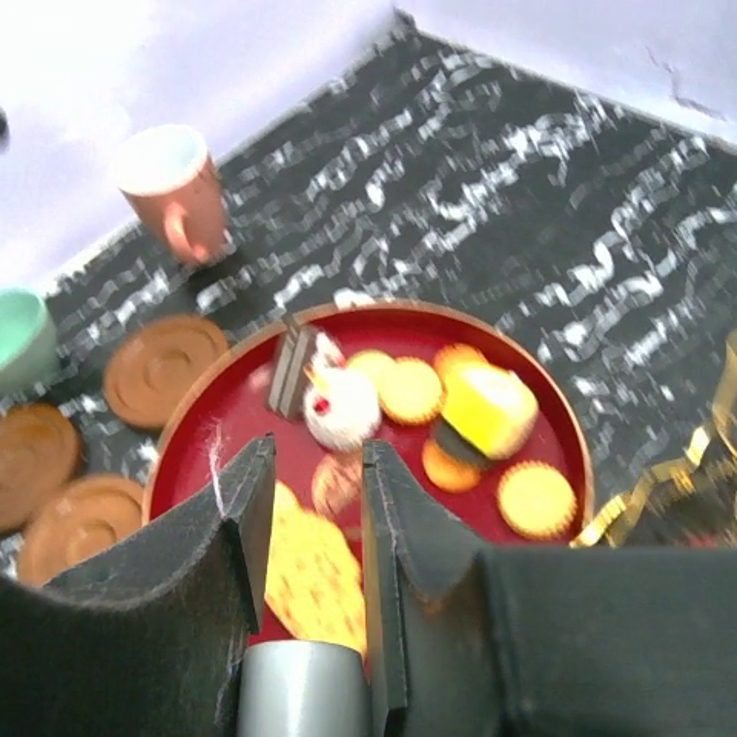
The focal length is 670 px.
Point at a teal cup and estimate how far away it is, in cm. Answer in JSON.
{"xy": [3, 323], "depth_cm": 57.8}
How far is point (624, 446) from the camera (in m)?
0.455
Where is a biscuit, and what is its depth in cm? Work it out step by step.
Location: (538, 495)
Endpoints: (498, 501), (575, 501)
Span in the image = 575 - 498 = 77 px
Physical span ~ 4.8 cm
Distance from the camera = focal length * physical span / span in the image = 670 * 4.8 / 77 = 41.8 cm
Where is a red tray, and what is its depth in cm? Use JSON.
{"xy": [406, 329], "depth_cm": 53.4}
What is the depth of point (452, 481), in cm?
45.1
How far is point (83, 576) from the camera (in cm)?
7.5
